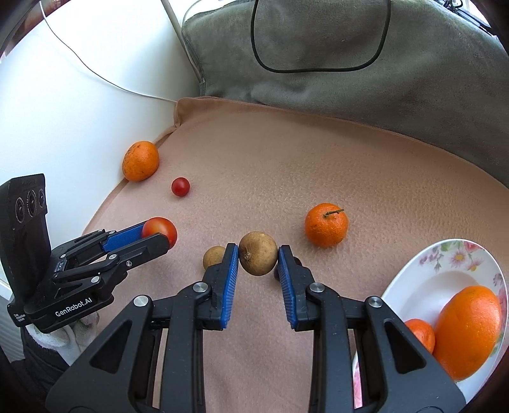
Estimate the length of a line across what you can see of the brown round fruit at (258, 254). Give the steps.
Physical size: about 2.8 cm
Opposite edges: (257, 231), (259, 276)
Size in the image = sqrt((259 - 257)^2 + (276 - 231)^2) = 45 px
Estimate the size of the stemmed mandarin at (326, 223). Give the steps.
Physical size: about 3.7 cm
Opposite edges: (326, 202), (326, 248)
Size in the image = 248 - 202 = 46 px
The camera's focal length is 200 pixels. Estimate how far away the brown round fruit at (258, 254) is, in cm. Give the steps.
Depth = focal length * physical size / size in the image = 200 * 2.8 / 45 = 12.4 cm
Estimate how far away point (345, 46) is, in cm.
14.5
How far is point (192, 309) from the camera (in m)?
0.06
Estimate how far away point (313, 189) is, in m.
0.20
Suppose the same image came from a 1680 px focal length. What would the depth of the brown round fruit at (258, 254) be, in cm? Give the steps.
Depth = focal length * physical size / size in the image = 1680 * 2.8 / 45 = 104.5 cm
